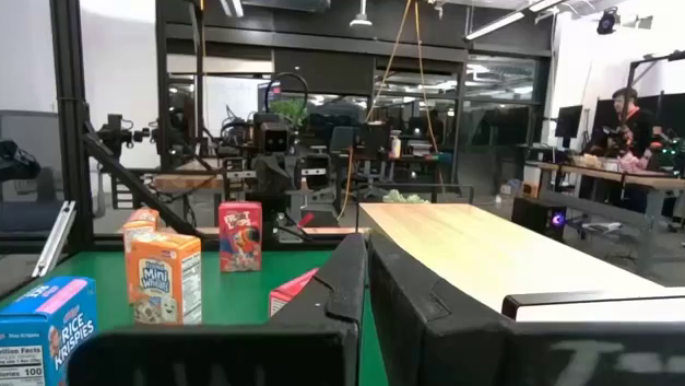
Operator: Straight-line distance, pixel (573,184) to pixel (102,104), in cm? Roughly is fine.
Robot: 405
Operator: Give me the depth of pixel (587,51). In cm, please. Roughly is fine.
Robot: 429
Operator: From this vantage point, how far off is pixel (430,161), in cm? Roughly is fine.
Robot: 474
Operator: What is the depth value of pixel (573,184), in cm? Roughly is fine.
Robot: 351
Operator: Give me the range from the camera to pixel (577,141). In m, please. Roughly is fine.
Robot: 4.10
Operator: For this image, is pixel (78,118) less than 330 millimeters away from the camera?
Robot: No
